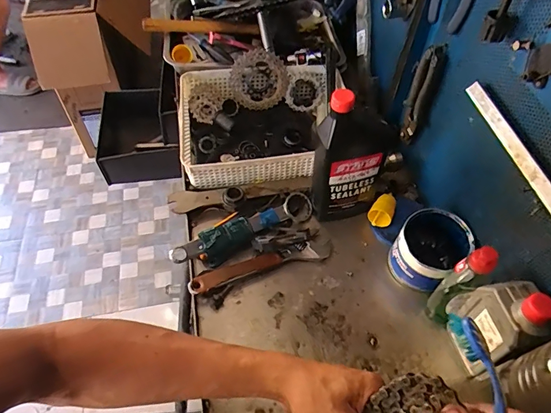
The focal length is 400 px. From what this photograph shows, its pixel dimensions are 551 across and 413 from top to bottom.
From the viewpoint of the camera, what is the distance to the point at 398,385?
34.2 cm

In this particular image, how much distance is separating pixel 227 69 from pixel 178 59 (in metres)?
0.12

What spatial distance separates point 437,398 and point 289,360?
0.13m

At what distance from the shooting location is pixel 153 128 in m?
1.33

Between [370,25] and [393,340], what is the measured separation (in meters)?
0.62

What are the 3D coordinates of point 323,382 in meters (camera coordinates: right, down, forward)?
(0.044, 0.162, 0.368)

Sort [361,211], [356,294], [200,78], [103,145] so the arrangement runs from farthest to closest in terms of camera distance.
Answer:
[103,145], [200,78], [361,211], [356,294]

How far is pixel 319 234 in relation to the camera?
696mm

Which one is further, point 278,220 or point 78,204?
point 78,204

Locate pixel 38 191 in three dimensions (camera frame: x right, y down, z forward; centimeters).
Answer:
(-108.4, -7.0, 183.3)

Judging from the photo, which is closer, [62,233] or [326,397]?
[326,397]

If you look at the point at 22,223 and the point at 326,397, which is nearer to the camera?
the point at 326,397

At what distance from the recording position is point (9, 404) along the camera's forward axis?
13.27 inches

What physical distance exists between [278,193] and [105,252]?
1.19 m

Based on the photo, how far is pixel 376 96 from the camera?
0.84 meters

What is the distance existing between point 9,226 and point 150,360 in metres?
1.69

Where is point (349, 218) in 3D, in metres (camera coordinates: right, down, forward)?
(0.132, 0.021, 0.717)

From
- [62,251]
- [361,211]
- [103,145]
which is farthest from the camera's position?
[62,251]

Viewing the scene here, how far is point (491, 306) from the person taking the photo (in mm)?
481

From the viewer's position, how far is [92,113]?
1.76 m

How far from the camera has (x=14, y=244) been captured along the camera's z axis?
5.470 feet

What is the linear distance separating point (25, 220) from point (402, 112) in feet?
5.52

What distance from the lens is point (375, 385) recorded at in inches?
14.50
